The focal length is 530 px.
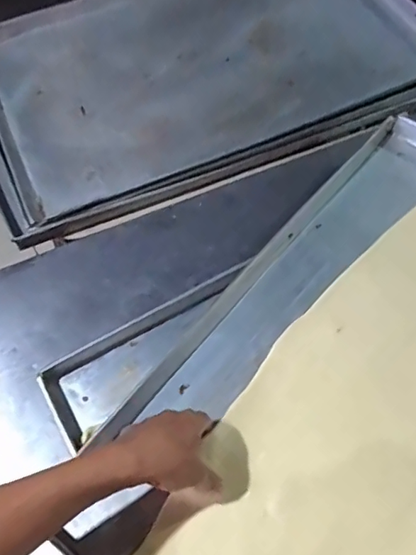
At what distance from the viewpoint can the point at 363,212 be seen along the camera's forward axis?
0.746 meters

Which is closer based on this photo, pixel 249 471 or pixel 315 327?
pixel 249 471

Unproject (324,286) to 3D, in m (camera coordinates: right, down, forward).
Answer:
(0.147, 0.011, 0.670)

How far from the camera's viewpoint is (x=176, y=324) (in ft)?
2.178

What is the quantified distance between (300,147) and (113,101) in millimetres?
322

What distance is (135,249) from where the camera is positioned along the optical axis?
70.8 centimetres

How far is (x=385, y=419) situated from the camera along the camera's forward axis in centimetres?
57.5

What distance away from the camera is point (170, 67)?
3.029ft

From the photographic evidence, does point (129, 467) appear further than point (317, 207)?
No

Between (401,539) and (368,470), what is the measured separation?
0.232 ft

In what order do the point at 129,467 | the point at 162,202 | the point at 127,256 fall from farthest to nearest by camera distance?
the point at 162,202 → the point at 127,256 → the point at 129,467

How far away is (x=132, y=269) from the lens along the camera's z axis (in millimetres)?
689

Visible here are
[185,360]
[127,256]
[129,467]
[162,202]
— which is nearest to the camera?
[129,467]

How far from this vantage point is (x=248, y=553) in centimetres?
51.1

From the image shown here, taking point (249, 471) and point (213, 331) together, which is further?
point (213, 331)

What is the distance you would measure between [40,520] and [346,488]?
317mm

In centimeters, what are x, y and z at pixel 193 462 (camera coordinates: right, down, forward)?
(-1.3, 16.0, 45.2)

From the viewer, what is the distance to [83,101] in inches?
35.08

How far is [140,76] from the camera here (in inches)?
35.96

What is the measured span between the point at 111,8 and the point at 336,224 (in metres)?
0.618

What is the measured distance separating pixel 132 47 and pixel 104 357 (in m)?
0.583

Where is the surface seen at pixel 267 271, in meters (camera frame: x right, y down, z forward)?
(0.075, -0.007, 0.666)

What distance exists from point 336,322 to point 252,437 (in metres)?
0.171
